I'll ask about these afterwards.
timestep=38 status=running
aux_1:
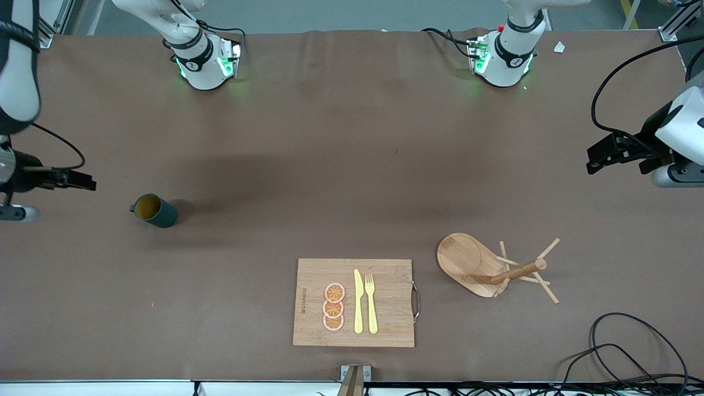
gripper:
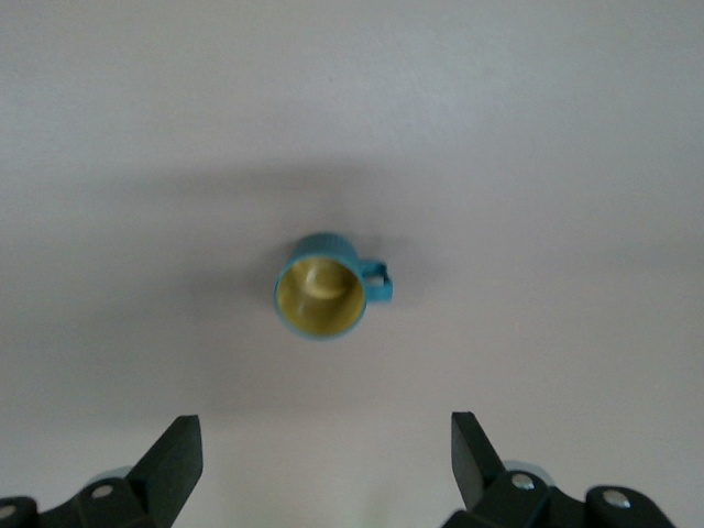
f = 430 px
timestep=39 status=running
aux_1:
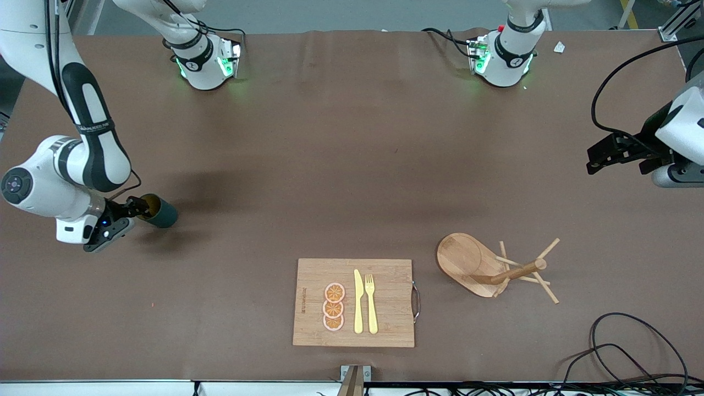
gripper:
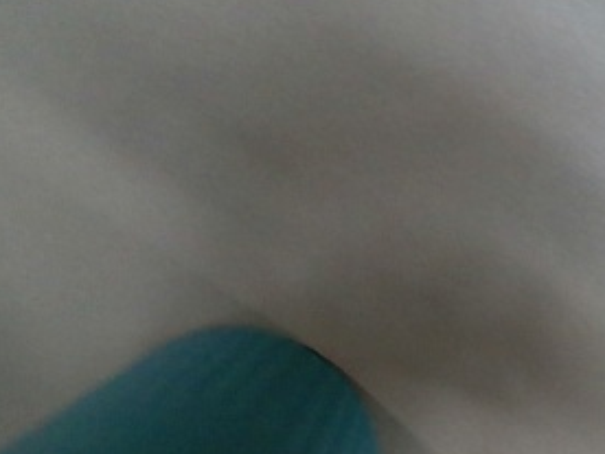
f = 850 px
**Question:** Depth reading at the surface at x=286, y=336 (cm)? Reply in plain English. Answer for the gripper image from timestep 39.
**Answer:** It's 22.3 centimetres away.

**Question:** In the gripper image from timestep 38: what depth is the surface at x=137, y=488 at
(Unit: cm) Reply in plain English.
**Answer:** Depth: 11.2 centimetres.

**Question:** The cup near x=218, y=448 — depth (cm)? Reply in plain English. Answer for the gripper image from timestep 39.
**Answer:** It's roughly 16.3 centimetres from the lens.

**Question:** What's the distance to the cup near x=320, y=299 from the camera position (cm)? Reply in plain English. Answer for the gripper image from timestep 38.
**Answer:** The cup near x=320, y=299 sits about 46.7 centimetres away.

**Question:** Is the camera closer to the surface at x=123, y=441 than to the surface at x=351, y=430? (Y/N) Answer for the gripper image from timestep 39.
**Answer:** Y

